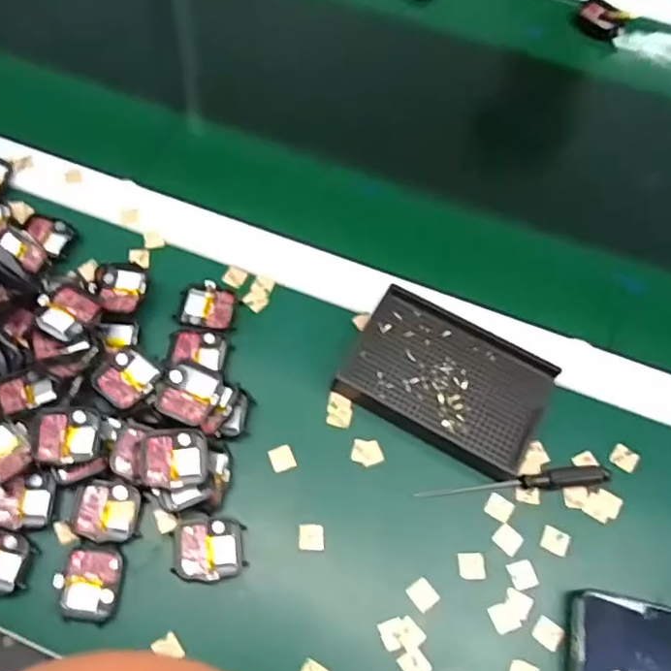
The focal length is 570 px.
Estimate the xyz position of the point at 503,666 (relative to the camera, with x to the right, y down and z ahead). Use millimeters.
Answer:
(103, 204, 347)

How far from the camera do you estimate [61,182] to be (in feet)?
1.55

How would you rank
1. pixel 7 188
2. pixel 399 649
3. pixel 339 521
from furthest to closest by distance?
pixel 7 188 > pixel 339 521 > pixel 399 649

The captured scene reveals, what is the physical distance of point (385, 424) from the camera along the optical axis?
0.41 m

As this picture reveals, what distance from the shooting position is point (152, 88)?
0.85 m

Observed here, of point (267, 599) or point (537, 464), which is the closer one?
point (267, 599)

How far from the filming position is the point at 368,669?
0.34 metres

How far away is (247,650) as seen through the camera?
0.34 meters

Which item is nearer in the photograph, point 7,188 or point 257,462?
point 257,462

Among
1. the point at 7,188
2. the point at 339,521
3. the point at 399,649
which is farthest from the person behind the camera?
the point at 7,188

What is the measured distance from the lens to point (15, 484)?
0.35 metres

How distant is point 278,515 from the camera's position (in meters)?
0.37

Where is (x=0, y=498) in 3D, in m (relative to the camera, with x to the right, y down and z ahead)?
(-0.220, 0.107, 0.344)

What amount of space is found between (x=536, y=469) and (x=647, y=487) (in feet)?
0.25

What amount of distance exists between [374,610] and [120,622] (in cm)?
16.0

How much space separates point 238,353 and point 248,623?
185mm

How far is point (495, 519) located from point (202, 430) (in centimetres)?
20.7

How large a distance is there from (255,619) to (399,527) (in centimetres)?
11.1

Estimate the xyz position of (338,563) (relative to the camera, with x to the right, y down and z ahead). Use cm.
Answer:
(0.2, 15.0, 36.4)

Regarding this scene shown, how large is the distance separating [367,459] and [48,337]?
238 millimetres

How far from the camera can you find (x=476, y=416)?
15.97 inches

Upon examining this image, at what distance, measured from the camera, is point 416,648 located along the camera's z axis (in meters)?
0.34

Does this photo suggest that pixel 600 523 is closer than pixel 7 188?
Yes
